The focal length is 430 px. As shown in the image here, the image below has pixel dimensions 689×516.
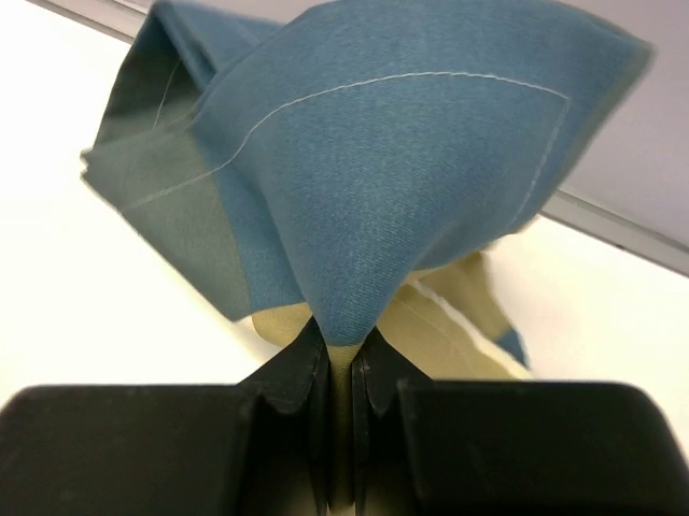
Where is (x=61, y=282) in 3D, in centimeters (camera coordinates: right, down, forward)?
(-18.0, 1.7, 27.2)

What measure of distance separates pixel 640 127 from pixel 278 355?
32.0 cm

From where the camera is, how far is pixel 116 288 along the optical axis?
0.903 feet

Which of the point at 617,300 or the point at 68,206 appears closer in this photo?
the point at 68,206

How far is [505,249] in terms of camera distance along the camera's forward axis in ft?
1.102

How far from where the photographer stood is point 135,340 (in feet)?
0.873

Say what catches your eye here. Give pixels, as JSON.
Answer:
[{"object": "blue-and-tan cloth placemat", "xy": [377, 160]}]

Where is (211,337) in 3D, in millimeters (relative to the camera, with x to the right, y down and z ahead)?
(-84, 52, 274)

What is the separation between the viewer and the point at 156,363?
0.263 m

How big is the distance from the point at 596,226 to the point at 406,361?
1.153ft

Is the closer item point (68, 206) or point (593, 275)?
point (68, 206)

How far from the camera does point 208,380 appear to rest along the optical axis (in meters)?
0.265

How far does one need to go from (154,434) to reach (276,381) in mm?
51

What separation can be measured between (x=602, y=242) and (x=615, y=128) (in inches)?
3.93

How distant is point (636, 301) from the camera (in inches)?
13.37

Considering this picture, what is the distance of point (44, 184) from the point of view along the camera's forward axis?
29.3cm

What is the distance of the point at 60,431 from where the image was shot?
32 millimetres
